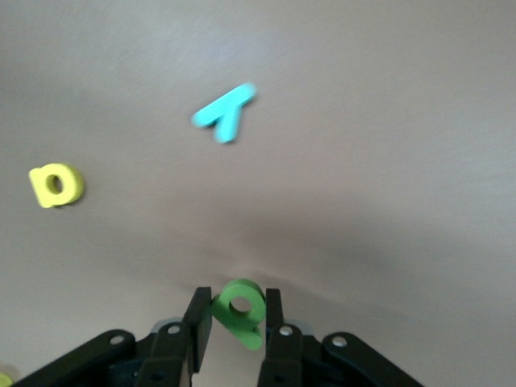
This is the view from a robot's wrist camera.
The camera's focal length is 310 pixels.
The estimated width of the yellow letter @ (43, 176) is 2.7 centimeters.
